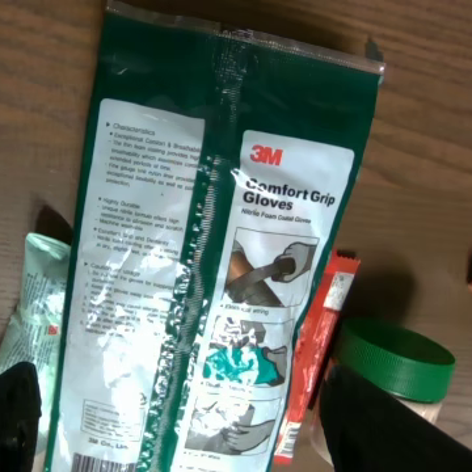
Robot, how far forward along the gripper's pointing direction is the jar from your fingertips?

That'd be 115mm.

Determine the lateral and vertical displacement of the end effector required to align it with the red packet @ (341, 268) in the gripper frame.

To center the red packet @ (341, 268) on the tool axis, the gripper moves 106mm to the right and 66mm down.

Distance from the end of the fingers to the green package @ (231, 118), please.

143mm, roughly.

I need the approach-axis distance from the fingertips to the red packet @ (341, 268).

166mm more.

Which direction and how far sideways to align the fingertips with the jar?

120mm to the right or so.

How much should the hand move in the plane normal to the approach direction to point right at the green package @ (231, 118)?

It's 26mm to the right and 33mm up in the gripper's frame.

